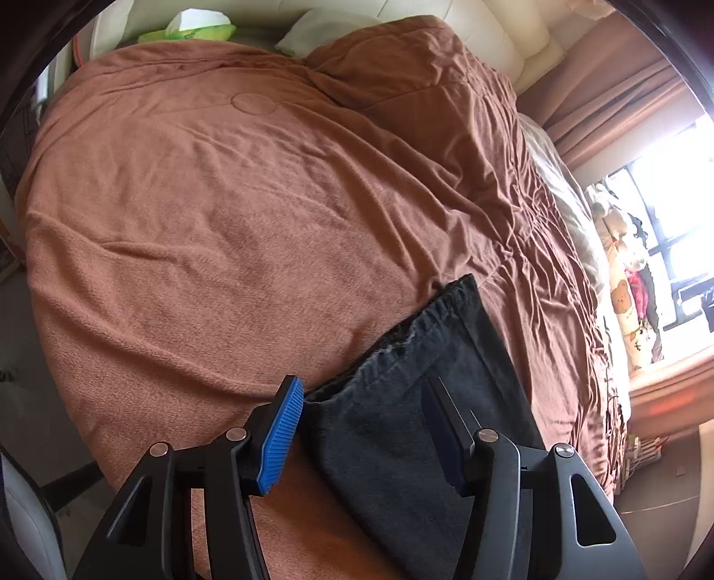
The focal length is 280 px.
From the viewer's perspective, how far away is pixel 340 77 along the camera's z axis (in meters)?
0.28

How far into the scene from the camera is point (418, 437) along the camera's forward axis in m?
0.19

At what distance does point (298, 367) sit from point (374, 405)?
0.06 m

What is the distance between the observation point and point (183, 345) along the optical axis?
0.431 feet

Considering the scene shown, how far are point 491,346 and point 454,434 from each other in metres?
0.23

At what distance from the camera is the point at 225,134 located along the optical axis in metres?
0.20

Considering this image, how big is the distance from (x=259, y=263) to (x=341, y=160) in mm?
155

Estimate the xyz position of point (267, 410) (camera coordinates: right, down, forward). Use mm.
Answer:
(-32, 36, 89)

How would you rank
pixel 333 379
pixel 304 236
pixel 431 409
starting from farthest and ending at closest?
1. pixel 304 236
2. pixel 333 379
3. pixel 431 409

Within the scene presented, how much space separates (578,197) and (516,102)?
0.62 meters

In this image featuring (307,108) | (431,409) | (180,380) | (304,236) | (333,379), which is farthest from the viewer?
(307,108)

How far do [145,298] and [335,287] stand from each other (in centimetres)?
13.8

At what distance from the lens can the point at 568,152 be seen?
91.5 centimetres

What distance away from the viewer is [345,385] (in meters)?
0.16

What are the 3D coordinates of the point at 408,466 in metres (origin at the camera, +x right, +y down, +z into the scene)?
(0.037, 0.114, 0.173)

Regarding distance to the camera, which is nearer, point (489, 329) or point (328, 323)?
point (328, 323)

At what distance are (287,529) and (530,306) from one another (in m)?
0.46

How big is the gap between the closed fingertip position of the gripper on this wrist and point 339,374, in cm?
4.9

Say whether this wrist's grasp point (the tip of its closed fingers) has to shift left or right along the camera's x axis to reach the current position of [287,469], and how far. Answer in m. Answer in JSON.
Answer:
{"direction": "left", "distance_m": 0.042}

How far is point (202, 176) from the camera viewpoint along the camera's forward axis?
0.569 ft

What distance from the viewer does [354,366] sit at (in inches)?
7.14

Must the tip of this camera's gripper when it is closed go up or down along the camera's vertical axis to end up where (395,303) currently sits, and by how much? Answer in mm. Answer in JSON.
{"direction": "up", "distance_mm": 40}

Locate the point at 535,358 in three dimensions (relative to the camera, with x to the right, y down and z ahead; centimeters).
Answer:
(28.3, 8.0, 36.7)

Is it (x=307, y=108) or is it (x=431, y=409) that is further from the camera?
(x=307, y=108)

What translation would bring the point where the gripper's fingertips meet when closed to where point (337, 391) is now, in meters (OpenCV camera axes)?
(-0.013, 0.015, 0.030)

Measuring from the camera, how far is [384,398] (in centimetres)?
18.0

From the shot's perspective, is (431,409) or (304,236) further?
(304,236)
